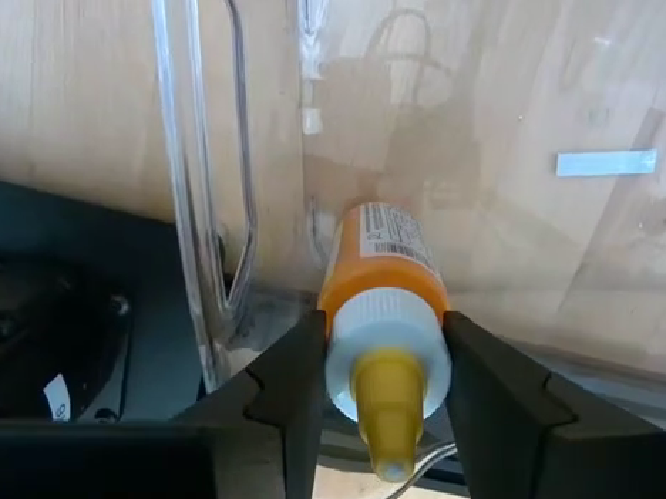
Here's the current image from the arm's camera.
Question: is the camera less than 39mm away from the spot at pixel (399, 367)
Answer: No

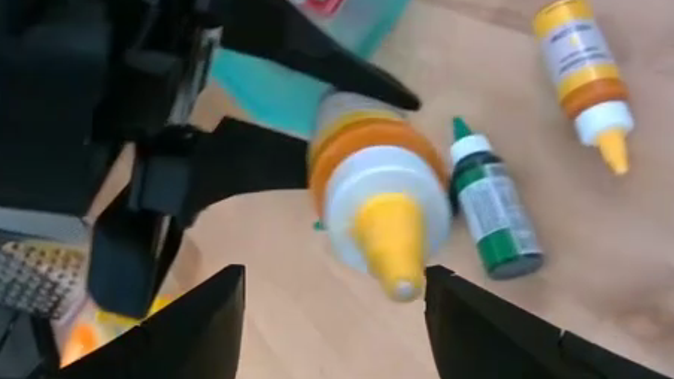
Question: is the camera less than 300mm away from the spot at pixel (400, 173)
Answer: Yes

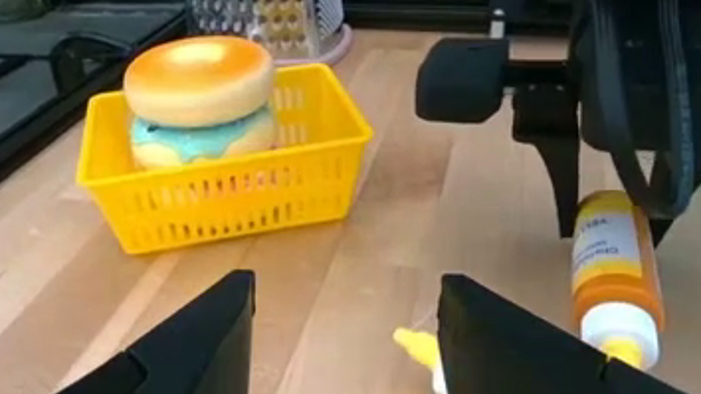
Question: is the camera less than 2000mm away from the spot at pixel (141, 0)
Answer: No

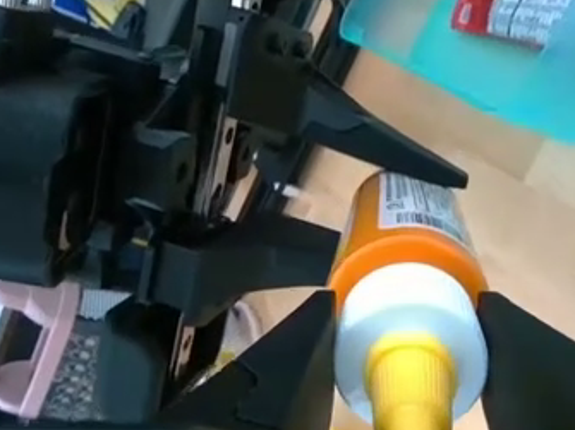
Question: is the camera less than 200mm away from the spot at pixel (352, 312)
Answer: Yes

